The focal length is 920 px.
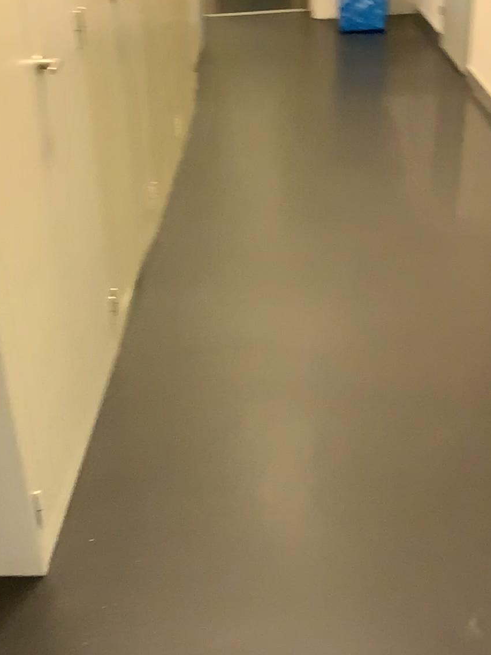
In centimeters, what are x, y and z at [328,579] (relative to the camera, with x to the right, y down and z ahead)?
(17, 52, 190)

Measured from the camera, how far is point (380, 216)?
3.78 metres

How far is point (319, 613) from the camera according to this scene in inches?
71.3

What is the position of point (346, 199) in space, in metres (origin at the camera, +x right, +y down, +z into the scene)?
(0.43, -0.55, 3.97)

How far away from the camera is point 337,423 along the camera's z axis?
2.42 m

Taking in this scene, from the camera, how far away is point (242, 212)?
3893 millimetres

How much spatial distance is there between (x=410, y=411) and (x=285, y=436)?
35 cm

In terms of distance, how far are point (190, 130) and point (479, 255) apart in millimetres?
2165

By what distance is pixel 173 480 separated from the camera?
2.23 m

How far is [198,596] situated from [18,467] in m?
0.46

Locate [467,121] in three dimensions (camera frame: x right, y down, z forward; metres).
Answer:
(1.17, -1.09, 4.96)

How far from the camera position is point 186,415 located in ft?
8.17

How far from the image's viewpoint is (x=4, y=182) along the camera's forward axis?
1767 mm

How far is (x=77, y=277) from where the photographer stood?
234 cm

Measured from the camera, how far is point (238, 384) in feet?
8.59
